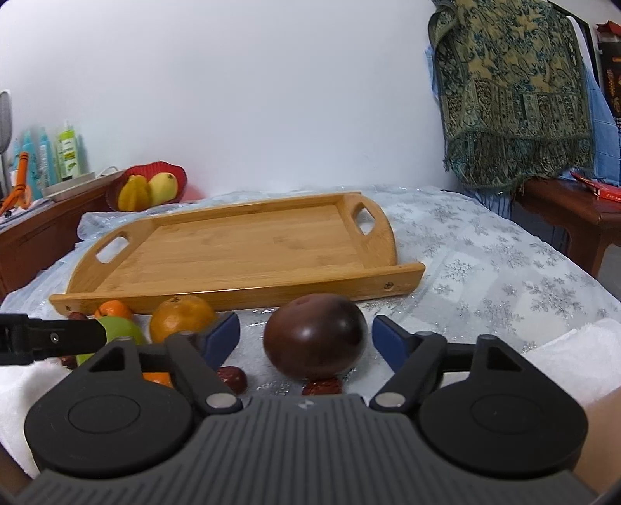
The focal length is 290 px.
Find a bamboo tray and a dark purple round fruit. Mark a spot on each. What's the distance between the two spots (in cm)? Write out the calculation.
Bamboo tray: pixel (270, 253), depth: about 31.4 cm
Dark purple round fruit: pixel (313, 337), depth: about 15.2 cm
Difference in the image plane: about 6.1 cm
Depth difference = 31.4 - 15.2 = 16.2 cm
Total distance = sqrt(difference in the image plane^2 + depth difference^2) = sqrt(6.1^2 + 16.2^2) = 17.3 cm
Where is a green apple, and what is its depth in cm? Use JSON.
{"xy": [117, 326], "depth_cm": 16.0}
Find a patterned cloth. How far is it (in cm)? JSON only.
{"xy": [514, 106], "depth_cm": 55.9}
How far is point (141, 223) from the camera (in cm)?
41.4
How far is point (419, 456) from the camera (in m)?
0.039
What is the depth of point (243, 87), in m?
0.679
